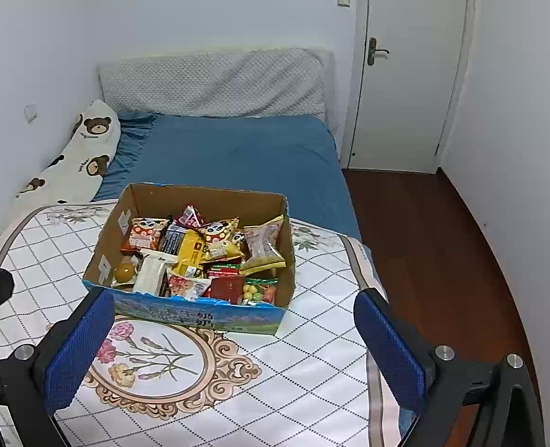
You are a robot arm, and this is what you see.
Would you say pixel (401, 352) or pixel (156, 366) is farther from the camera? Pixel (156, 366)
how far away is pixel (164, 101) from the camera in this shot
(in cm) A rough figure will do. 167 cm
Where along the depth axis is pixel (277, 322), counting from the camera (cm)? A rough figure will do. 45 cm
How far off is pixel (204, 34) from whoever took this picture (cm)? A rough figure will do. 145 cm
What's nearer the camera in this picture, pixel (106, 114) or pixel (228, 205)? Pixel (228, 205)
